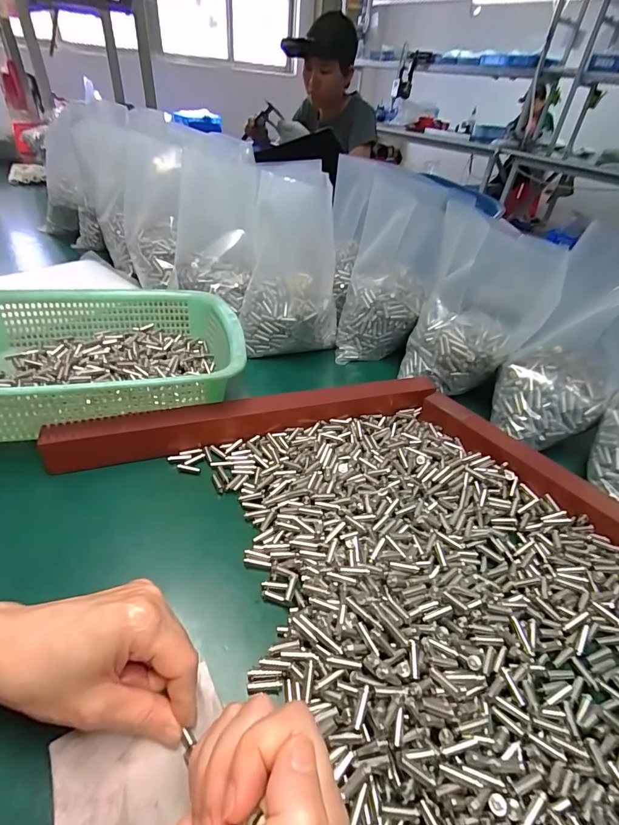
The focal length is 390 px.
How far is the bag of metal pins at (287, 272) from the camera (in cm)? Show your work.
Edge pixels: (284, 163), (288, 354)
Real size ≈ 25.7 cm
Apparent size = √((288 - 284)² + (354 - 163)²) = 191 px
Depth = focal length × real size / apparent size = 390 × 25.7 / 191 = 52.5 cm
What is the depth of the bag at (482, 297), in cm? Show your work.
Edge pixels: (502, 220), (450, 395)
Real size ≈ 21.8 cm
Apparent size = √((502 - 450)² + (395 - 220)²) = 183 px
Depth = focal length × real size / apparent size = 390 × 21.8 / 183 = 46.5 cm
